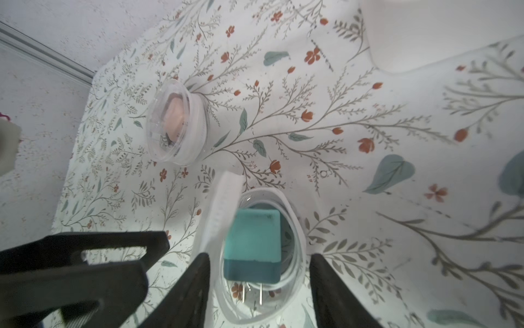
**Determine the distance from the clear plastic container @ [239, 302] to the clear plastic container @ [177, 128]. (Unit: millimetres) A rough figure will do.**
approximately 184 millimeters

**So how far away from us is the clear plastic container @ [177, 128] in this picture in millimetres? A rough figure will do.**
approximately 221 millimeters

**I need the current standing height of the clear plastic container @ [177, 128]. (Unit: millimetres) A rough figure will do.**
approximately 37 millimeters

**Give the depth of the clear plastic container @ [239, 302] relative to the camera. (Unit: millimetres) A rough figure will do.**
approximately 164 millimeters

